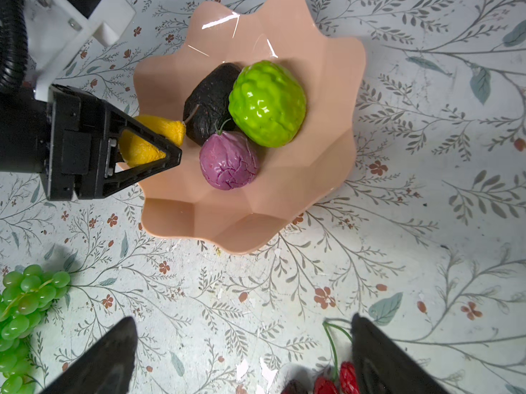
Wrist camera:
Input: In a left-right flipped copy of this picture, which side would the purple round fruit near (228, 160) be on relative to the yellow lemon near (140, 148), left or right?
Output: left
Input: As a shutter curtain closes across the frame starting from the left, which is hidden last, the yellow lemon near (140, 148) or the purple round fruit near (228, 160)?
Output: the purple round fruit
